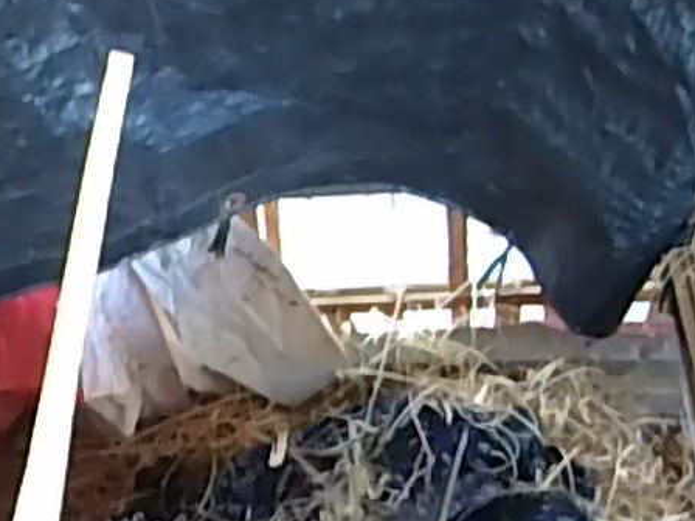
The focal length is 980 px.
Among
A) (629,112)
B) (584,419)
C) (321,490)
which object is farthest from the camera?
(584,419)

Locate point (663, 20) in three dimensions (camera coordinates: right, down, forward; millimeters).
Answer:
(223, -169, 695)

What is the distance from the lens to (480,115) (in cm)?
86.7

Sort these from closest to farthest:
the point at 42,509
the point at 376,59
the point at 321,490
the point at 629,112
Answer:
the point at 42,509
the point at 629,112
the point at 376,59
the point at 321,490

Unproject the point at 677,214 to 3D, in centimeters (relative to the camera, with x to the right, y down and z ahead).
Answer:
(25.2, -3.5, 75.3)

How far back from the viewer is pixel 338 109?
0.883 m

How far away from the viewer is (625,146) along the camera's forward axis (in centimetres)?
75.6

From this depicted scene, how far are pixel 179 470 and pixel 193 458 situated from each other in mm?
24

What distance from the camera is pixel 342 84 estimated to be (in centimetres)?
85.9

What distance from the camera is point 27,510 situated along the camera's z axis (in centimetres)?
38.2

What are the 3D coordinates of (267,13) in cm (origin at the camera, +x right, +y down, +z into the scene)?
(-6.3, -19.6, 76.9)

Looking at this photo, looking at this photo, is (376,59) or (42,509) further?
(376,59)

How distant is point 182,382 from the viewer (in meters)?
1.289

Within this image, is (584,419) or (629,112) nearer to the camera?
(629,112)

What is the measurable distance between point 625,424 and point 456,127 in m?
0.584

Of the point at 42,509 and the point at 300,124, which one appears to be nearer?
the point at 42,509

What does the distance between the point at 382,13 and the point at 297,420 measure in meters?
0.638

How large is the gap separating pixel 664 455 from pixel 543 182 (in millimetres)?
585

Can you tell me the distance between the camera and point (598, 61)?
752 mm

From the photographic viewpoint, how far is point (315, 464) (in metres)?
1.194

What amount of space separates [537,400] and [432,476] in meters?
0.207

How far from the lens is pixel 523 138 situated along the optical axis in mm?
845

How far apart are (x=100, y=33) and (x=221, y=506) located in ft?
2.012
